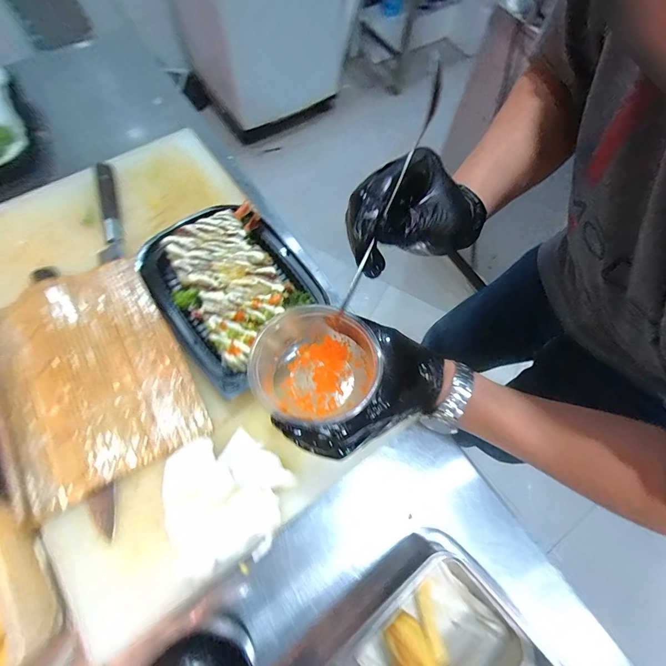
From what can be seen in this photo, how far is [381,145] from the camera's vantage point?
1873 millimetres

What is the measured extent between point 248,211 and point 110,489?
0.372 meters

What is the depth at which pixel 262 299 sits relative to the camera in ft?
1.381

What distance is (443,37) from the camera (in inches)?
68.33

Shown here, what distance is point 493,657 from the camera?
31.8 cm

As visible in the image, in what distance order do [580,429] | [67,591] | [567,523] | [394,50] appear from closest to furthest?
[580,429], [67,591], [567,523], [394,50]

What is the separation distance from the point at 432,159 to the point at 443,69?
201.4 centimetres

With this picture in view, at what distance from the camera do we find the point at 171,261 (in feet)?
1.417

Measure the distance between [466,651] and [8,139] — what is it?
920mm

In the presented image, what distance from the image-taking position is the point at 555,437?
0.990ft

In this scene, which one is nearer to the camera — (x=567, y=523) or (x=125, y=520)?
(x=125, y=520)

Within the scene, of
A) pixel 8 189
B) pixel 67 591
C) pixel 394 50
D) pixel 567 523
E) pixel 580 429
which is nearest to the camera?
pixel 580 429

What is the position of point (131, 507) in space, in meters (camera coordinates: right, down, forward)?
(-0.212, 0.184, 0.363)

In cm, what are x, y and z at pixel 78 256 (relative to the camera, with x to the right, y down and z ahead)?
(-35.6, -10.7, 48.2)

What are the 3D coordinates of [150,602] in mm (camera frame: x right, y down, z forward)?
(-177, 261, 334)

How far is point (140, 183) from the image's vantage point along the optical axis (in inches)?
20.63

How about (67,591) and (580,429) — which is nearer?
(580,429)

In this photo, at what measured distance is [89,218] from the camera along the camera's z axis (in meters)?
0.494

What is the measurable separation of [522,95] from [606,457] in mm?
348

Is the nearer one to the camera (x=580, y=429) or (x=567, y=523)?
(x=580, y=429)

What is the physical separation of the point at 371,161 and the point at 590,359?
172.9 cm

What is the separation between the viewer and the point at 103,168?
19.78 inches

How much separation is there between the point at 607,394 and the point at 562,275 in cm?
17.4
